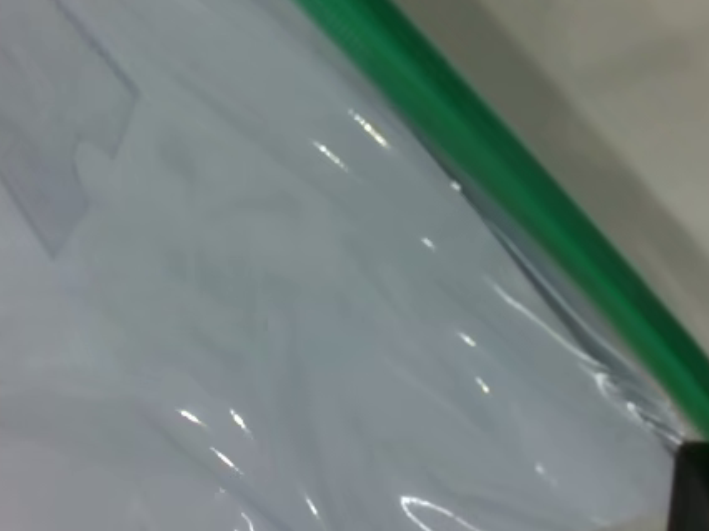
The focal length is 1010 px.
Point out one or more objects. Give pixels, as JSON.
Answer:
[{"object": "green zipper", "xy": [475, 138]}]

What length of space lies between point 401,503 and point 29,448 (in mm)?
88

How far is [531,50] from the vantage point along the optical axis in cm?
19.3

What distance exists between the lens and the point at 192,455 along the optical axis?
8.78 inches

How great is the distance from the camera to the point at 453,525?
0.678 feet

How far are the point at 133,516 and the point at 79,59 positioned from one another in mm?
102

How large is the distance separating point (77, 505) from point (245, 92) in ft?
0.330

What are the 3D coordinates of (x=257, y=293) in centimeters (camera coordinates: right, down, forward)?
(-2.1, 0.6, 21.6)

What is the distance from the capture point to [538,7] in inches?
7.54

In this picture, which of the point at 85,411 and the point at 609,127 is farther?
the point at 85,411

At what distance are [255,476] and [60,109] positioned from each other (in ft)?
0.298

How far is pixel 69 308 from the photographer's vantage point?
0.747 feet

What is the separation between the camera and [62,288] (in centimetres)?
22.8

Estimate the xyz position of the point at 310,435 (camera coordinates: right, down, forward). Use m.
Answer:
(-0.009, 0.036, 0.215)

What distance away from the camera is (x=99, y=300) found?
22.6 cm

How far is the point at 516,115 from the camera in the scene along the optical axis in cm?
19.4
